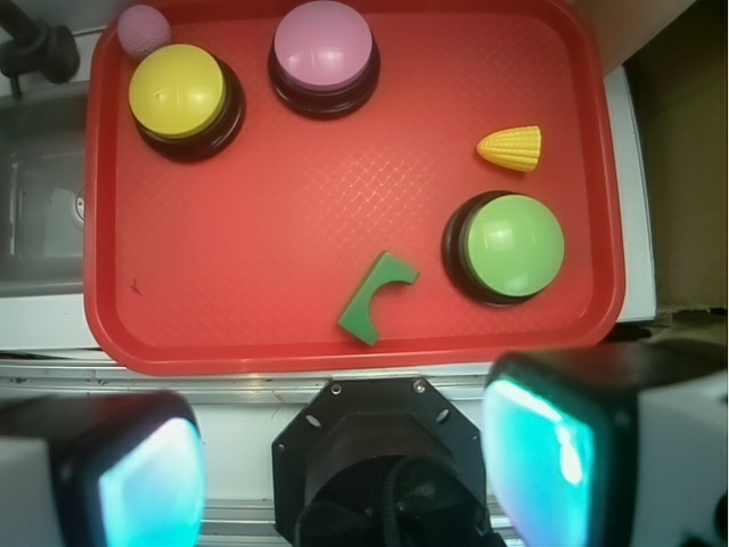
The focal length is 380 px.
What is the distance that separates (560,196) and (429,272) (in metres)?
0.131

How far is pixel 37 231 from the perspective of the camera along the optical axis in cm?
30.6

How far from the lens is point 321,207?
0.302m

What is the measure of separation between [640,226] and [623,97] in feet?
0.400

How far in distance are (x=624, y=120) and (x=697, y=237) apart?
0.124 m

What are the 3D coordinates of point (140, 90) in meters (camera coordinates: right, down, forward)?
(-0.153, -0.140, 0.268)

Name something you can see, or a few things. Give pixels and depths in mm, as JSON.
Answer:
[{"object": "green arch block", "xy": [363, 298], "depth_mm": 268}, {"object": "green button", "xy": [514, 244], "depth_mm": 264}, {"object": "yellow button", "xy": [175, 91], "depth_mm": 267}, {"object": "pink textured ball", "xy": [144, 27], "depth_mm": 279}, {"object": "pink button", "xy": [324, 47], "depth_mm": 269}, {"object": "red tray", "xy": [263, 227], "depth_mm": 300}]

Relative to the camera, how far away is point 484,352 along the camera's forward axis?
28.4cm

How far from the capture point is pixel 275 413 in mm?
298

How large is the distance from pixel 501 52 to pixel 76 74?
377 millimetres

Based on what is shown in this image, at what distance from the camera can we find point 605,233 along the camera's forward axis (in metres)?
0.294

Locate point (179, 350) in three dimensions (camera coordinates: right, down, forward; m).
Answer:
(-0.131, 0.056, 0.291)

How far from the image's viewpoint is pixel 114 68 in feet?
0.975

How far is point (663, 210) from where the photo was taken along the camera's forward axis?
305mm

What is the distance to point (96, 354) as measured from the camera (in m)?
0.300
